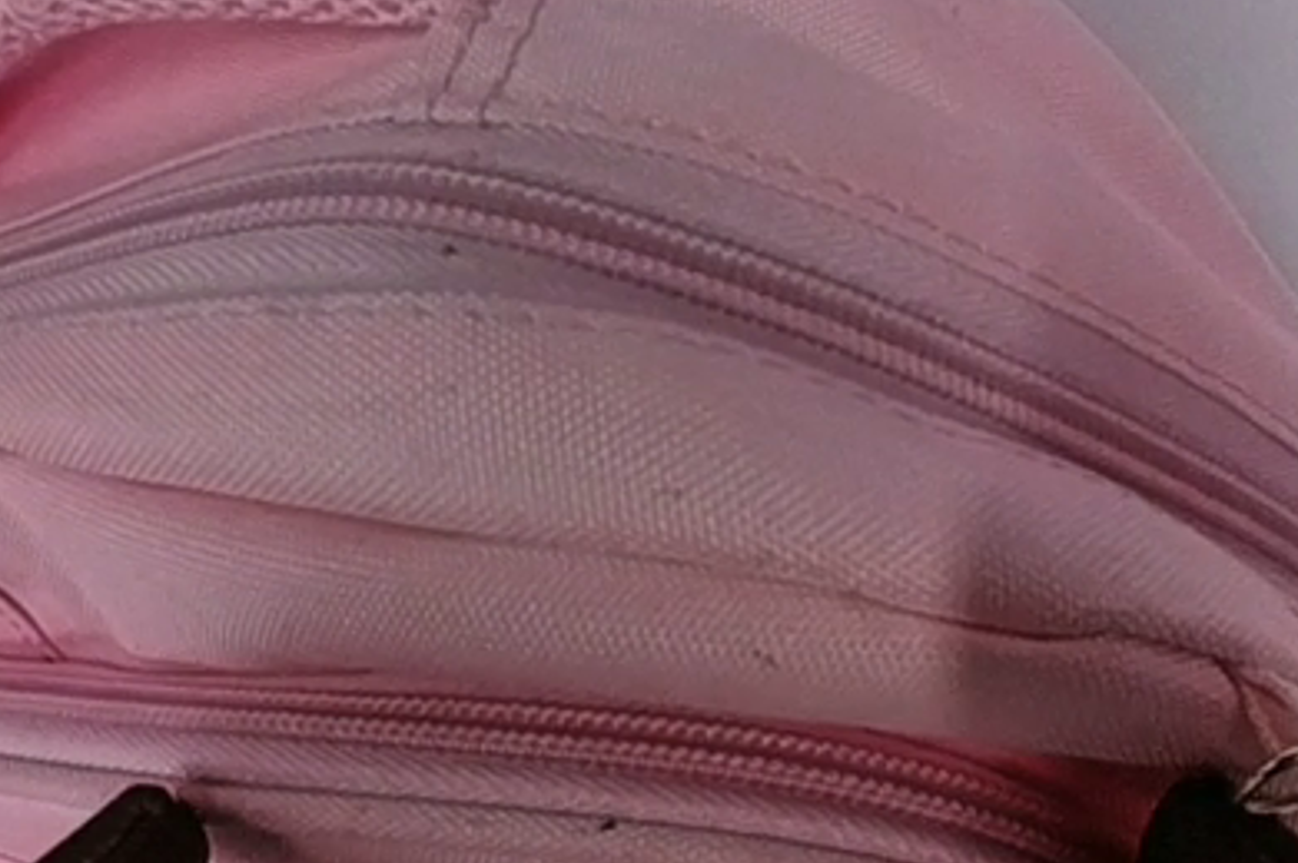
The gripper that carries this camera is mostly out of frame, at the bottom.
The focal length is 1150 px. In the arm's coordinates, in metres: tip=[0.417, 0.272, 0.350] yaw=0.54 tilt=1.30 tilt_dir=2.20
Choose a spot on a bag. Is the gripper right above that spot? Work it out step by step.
Bag: pixel (649, 482)
Spot straight below the gripper: (711, 852)
Offset right in the image ≈ 0.005 m (as if seen from straight overhead; perspective puts the point's pixel left of the landing spot)
Offset up in the image ≈ 0.019 m
Image right, in the arm's axes = (cos(yaw), sin(yaw)) = (cos(0.54), sin(0.54)) = (0.858, 0.514)
Image up, in the arm's axes = (-sin(yaw), cos(yaw)) = (-0.514, 0.858)
Move = offset right × image right + offset up × image up = 0.005 × (0.858, 0.514) + 0.019 × (-0.514, 0.858) = (-0.005, 0.019) m
Goal = tip + move = (0.417, 0.272) + (-0.005, 0.019) = (0.412, 0.291) m
Length of the move = √((-0.005)² + 0.019²) = 0.01965 m
Lined up (within 0.02 m)? 0.01965 < 0.02, so yes
